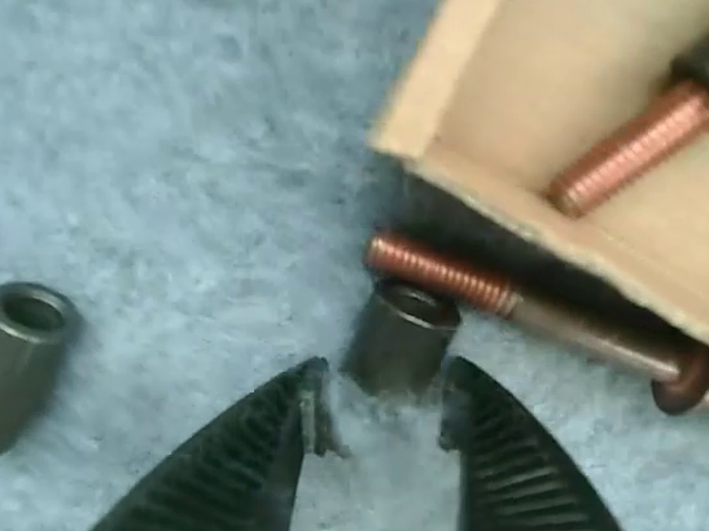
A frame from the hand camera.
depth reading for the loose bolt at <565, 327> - 10.9 centimeters
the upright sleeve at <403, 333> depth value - 10.7 centimeters
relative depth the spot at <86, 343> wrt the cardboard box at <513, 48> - 2.7 centimeters
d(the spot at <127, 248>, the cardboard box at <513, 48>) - 8.2 centimeters
